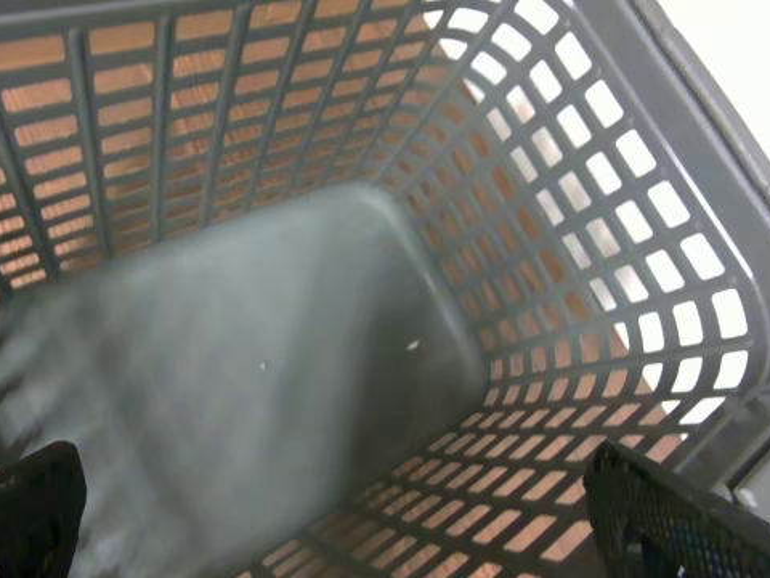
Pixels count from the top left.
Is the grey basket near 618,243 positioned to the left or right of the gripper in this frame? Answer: The answer is right.
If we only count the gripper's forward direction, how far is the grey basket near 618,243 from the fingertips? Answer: It's 23.6 cm.
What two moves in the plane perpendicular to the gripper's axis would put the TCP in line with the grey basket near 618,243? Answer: Move the gripper 18.1 cm to the right and 4.5 cm down.
